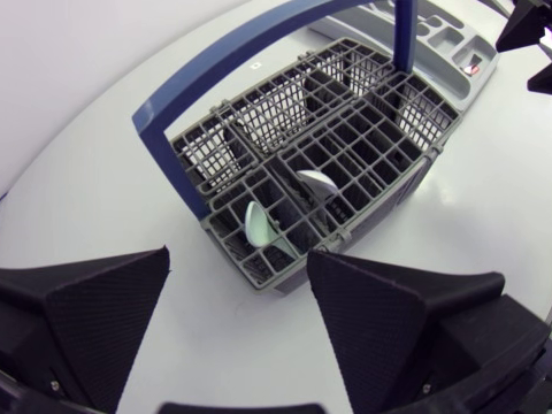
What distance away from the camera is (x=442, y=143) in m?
0.166

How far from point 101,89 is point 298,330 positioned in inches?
24.99

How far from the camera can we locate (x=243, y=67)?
1.331ft

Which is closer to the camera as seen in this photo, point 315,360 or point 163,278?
point 163,278

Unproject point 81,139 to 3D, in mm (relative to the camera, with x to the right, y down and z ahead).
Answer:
(-402, -136, 418)

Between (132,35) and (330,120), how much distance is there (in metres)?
0.535

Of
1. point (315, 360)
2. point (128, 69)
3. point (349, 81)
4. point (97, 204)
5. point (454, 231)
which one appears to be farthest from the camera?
point (128, 69)

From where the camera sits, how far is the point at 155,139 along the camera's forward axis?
0.339 ft

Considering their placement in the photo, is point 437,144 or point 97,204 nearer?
point 437,144

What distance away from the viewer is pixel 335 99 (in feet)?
0.635

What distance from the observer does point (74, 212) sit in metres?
0.347

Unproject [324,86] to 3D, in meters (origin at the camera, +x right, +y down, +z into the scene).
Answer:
(0.043, -0.098, 0.198)

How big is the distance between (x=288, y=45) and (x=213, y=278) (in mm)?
410

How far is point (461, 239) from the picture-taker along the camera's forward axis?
0.247 meters

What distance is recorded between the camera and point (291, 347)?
238 mm

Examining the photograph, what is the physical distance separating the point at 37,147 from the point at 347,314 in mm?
733

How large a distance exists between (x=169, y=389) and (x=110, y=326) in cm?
25.5

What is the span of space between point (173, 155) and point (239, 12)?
591 mm

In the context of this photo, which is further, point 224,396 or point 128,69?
point 128,69

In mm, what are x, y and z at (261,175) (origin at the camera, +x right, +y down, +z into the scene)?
(-10, -22, 181)

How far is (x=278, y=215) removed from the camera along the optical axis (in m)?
0.182

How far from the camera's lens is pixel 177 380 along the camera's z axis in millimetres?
235

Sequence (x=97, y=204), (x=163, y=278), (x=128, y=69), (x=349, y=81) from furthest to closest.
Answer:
(x=128, y=69) > (x=97, y=204) > (x=349, y=81) > (x=163, y=278)
